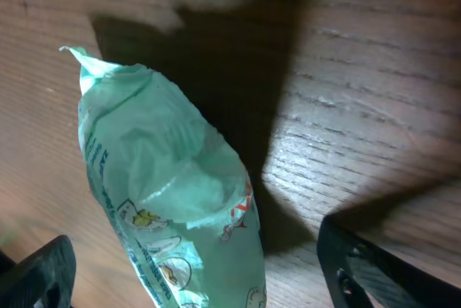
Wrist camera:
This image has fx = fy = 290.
The gap from the gripper tips to the package at (168, 176) is around 3.5 centimetres.
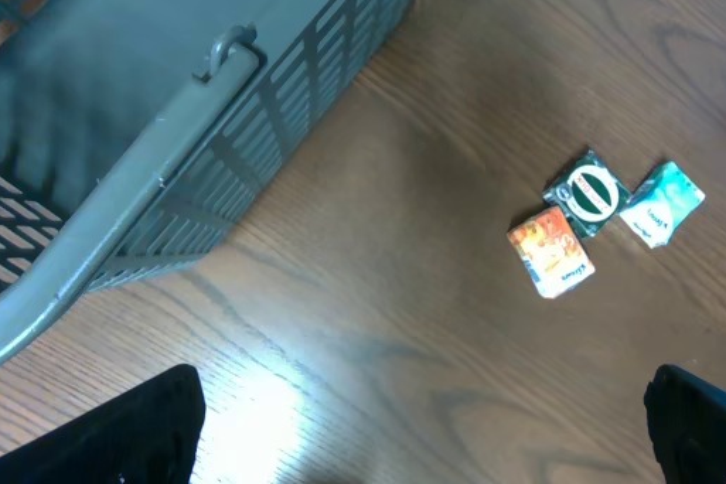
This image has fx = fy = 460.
The gap from the gripper tips to the basket at (116, 177) is around 14.6 centimetres.
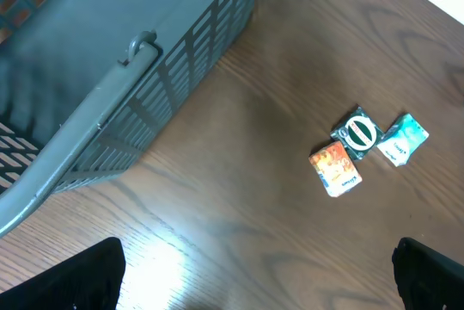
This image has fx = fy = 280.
The gap from the gripper tips to the basket at (60, 103) is around 43.7 centimetres.
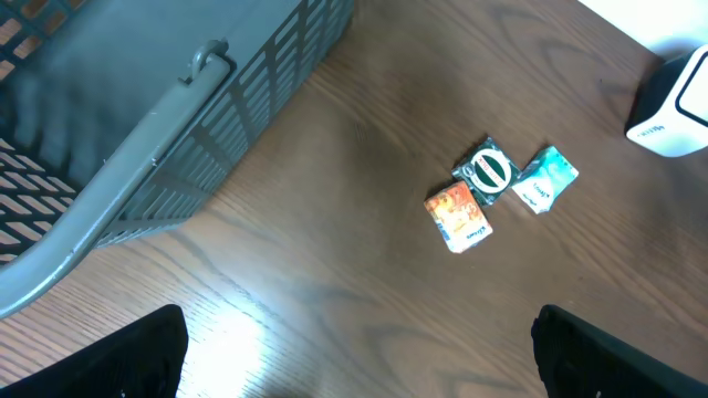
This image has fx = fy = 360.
The gap from the gripper tips to the package at (454, 208) is around 35.4 centimetres.
